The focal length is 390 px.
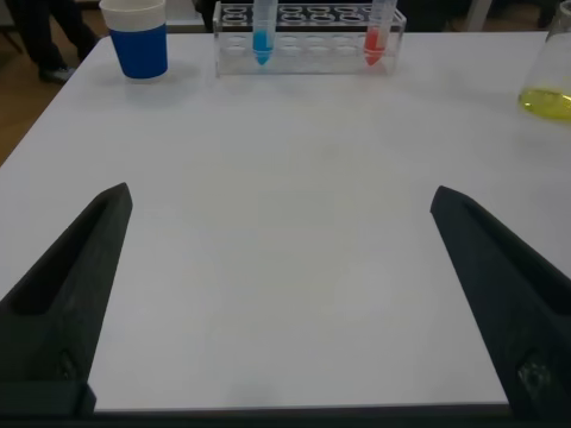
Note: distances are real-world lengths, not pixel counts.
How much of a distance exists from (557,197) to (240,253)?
0.285 m

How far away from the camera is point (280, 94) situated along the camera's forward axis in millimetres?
477

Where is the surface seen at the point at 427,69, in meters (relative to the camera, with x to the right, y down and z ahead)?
(0.197, -0.202, 0.553)

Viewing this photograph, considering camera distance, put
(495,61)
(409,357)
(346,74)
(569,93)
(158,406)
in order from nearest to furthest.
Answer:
(158,406), (409,357), (569,93), (346,74), (495,61)

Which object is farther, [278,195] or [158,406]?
[278,195]

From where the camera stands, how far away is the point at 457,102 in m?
0.483

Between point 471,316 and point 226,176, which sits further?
point 226,176

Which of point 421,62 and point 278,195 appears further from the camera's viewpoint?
point 421,62

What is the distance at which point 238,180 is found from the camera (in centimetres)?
35.3

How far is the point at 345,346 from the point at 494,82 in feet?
1.487

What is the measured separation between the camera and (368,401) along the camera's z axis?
0.220 metres

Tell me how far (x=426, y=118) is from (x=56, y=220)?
1.299 ft

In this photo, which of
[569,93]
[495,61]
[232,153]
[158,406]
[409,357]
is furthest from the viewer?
[495,61]

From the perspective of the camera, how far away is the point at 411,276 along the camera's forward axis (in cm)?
28.5

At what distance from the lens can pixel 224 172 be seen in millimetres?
359

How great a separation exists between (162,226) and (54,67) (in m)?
2.188

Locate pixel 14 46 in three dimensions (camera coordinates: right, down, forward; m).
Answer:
(-1.721, -1.065, 2.277)

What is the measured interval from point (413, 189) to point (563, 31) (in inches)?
9.42

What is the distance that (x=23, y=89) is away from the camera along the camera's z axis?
75.59 inches

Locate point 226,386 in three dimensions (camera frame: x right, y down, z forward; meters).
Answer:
(-0.034, 0.099, 0.218)

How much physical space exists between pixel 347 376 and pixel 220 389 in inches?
2.93

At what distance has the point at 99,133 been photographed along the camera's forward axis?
395 millimetres

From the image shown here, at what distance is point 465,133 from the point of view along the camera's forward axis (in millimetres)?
430
